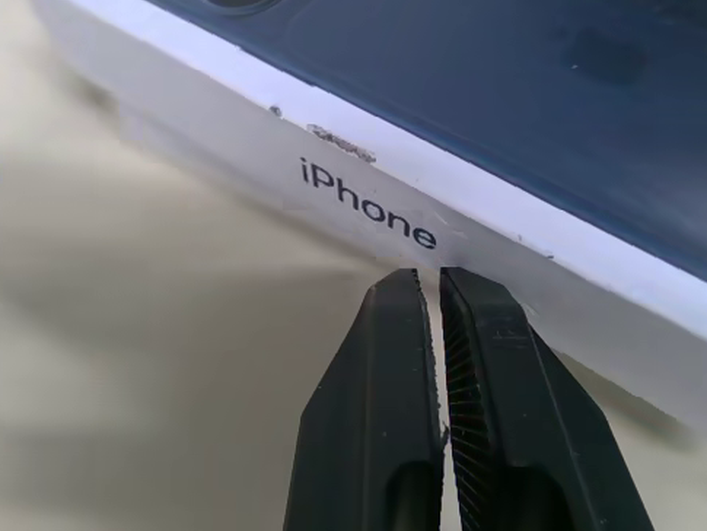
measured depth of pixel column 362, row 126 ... 0.089 m
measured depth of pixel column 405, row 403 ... 0.063 m
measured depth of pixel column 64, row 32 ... 0.112 m
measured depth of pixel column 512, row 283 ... 0.090 m
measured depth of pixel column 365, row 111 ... 0.090 m
